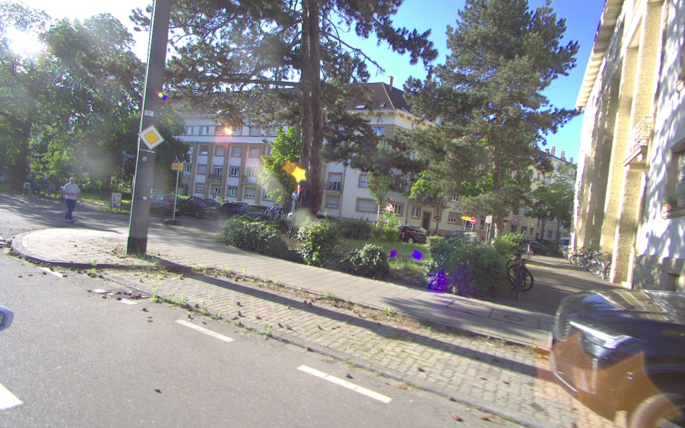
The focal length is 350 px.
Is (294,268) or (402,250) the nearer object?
(294,268)

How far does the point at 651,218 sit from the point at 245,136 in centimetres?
5294

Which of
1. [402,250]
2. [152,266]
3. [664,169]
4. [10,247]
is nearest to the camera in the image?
[152,266]

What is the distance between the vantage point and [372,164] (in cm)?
1127

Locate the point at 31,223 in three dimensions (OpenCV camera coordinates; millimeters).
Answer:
(-11095, -8, 12505)

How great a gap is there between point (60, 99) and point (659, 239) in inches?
1367

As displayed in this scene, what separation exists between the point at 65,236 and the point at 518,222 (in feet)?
215

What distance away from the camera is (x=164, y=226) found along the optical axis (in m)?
16.3

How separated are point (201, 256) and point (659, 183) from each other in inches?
496

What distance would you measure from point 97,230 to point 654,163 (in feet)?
60.1

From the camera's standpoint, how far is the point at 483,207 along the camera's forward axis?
21664 mm

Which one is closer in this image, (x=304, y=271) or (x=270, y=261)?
(x=304, y=271)

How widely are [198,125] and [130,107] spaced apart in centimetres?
2917

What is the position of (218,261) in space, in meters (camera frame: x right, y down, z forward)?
(-3.12, 0.90, 8.74)

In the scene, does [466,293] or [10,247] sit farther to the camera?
[10,247]

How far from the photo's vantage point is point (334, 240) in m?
9.15

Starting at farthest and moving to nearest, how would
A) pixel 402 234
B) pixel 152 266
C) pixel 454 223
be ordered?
pixel 454 223, pixel 402 234, pixel 152 266

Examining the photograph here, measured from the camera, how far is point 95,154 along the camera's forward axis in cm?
2705

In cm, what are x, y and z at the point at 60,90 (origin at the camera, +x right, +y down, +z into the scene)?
(-2097, -948, 2604)

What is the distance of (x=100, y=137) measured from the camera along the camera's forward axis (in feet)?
93.4

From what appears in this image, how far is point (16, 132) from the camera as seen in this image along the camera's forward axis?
26554mm

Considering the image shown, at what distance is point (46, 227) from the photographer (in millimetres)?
12092

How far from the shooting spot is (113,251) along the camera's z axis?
8.42 m
